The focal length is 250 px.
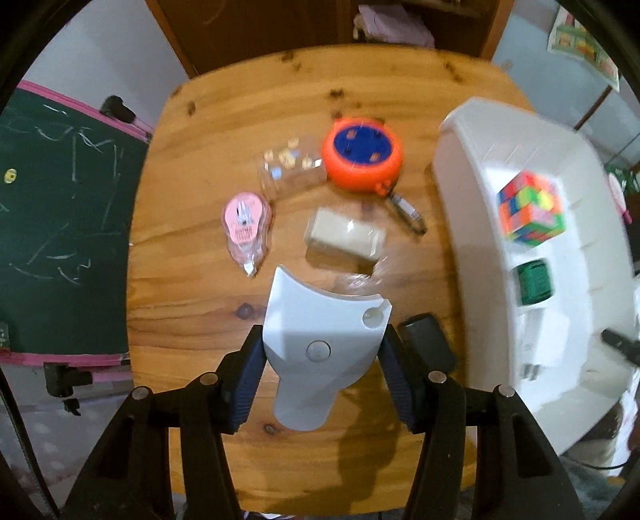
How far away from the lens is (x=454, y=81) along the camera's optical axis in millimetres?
255

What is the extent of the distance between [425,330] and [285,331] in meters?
0.12

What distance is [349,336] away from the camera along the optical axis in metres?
0.10

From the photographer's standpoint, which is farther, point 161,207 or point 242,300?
point 161,207

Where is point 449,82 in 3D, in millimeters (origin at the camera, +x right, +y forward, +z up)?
(195, 254, 280)

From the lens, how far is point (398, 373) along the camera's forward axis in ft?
0.26

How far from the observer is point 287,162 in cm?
20.6

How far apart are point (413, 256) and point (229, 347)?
18.4 centimetres

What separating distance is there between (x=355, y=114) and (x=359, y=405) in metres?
0.30

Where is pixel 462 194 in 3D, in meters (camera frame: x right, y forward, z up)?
(0.111, 0.163, 0.057)

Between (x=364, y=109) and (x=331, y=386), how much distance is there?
11.31 inches

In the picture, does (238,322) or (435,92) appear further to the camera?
(435,92)

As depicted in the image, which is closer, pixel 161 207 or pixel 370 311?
pixel 370 311

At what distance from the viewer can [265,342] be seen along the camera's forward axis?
0.333 feet

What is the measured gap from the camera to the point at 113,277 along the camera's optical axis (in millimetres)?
335

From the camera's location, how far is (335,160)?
0.20m

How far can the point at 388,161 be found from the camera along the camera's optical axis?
0.628 ft

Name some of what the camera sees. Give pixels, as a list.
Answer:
- pink-framed chalkboard (60, 216)
